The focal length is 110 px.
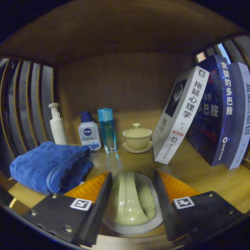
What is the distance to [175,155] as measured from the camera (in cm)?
25.7

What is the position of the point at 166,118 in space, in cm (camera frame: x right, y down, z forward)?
(10.3, -1.9, 27.3)

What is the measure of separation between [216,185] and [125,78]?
40.1cm

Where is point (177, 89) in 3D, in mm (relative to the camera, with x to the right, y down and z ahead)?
(134, -108, 262)

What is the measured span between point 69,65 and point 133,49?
245 millimetres

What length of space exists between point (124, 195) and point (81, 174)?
129mm

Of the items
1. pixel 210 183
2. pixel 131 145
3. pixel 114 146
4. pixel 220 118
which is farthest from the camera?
pixel 114 146

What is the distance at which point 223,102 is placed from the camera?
13.9cm

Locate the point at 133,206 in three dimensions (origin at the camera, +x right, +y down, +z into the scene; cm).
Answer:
(0.6, 8.9, 8.2)

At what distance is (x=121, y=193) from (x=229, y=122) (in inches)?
8.64

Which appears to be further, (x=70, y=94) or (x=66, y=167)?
(x=70, y=94)

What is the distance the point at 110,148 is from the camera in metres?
0.313

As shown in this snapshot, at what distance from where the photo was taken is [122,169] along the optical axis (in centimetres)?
22.7

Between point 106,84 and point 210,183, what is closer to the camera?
point 210,183

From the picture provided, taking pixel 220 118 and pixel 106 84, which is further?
pixel 106 84

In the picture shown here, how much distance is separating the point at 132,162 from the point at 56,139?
24.3 centimetres

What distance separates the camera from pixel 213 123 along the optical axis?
7.00 inches

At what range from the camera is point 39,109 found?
27.5 centimetres

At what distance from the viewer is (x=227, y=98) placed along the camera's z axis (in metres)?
0.134

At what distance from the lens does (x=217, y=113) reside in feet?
0.526

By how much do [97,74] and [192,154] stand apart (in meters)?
0.402

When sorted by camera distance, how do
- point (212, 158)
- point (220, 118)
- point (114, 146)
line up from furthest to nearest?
point (114, 146)
point (212, 158)
point (220, 118)

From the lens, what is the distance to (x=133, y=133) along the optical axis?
0.284m
